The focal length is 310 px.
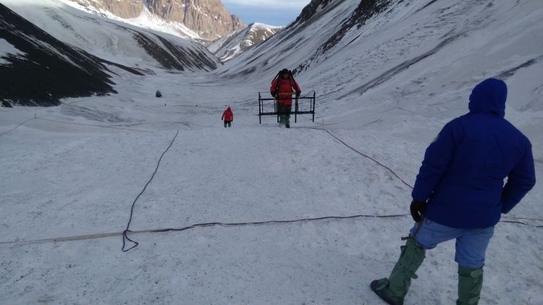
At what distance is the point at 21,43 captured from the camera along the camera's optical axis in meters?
16.3

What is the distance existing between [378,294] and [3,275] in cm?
375

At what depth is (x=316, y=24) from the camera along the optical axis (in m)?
51.3

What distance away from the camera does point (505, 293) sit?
320 centimetres

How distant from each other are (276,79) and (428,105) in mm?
5187

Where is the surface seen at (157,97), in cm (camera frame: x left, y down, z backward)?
(914, -441, -2508)

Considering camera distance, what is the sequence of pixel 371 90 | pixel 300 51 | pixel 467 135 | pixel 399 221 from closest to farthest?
pixel 467 135
pixel 399 221
pixel 371 90
pixel 300 51

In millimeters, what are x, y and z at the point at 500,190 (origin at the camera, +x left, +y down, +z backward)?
(-1799, 301, -2457)

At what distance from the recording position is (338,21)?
4431 cm

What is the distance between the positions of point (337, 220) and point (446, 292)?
61.6 inches

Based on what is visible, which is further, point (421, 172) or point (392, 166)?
point (392, 166)

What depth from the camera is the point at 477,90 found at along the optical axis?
2.40m

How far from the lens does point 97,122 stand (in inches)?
488

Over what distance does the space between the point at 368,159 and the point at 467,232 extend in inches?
164

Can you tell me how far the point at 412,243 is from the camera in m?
2.75

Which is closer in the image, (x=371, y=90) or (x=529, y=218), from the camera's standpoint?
(x=529, y=218)

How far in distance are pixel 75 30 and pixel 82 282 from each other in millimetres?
79083

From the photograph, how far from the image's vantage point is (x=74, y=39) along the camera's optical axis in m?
61.5

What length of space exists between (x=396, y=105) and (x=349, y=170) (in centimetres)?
647

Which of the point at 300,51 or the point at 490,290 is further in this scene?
the point at 300,51

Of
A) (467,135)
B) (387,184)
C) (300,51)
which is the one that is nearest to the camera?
(467,135)

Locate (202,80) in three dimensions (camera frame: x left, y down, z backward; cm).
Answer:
(1258, -1304, -5694)

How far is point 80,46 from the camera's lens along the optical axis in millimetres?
58562
